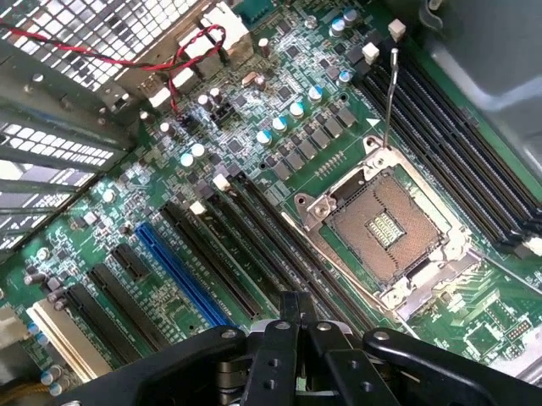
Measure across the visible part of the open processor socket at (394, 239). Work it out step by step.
Actual size ≈ 8.8 cm
Endpoints: (341, 177), (436, 289)
Apparent size = √((436 - 341)² + (289 - 177)²) = 147 px
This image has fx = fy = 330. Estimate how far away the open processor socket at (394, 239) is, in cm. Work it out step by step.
Distance from the camera = focal length × actual size / apparent size = 330 × 8.8 / 147 = 19.8 cm
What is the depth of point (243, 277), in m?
0.212
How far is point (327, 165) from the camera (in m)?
0.209
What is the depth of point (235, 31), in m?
0.183
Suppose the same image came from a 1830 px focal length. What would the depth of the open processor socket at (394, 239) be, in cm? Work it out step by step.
Distance from the camera = focal length × actual size / apparent size = 1830 × 8.8 / 147 = 109.6 cm
